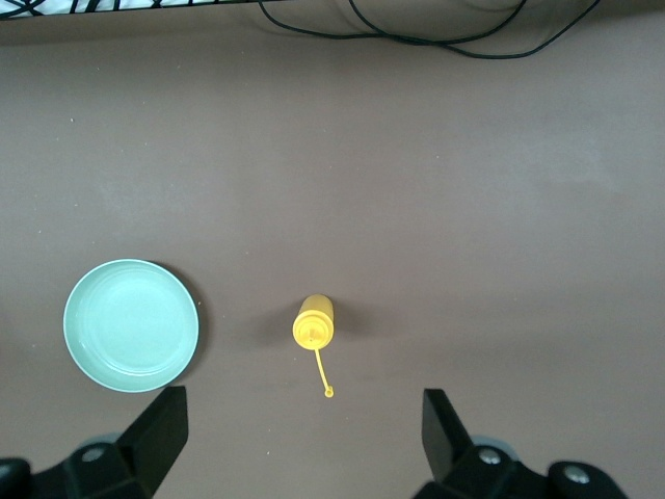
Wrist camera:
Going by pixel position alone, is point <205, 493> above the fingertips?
No.
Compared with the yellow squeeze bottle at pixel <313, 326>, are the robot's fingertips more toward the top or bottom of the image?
The robot's fingertips are nearer the bottom of the image than the yellow squeeze bottle at pixel <313, 326>.
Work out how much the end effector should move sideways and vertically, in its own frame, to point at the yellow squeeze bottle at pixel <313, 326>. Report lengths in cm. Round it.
Move 1 cm left and 6 cm down.
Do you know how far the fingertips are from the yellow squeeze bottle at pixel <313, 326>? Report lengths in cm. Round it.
Looks like 30 cm.
